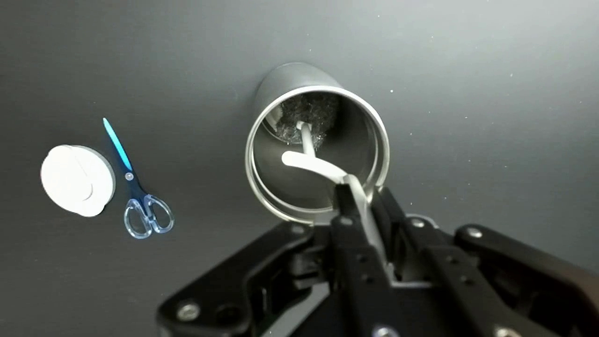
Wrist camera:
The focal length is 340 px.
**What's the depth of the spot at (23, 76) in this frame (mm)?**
402 mm

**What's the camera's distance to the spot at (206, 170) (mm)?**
440 mm

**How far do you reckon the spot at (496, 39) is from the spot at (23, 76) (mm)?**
554 mm

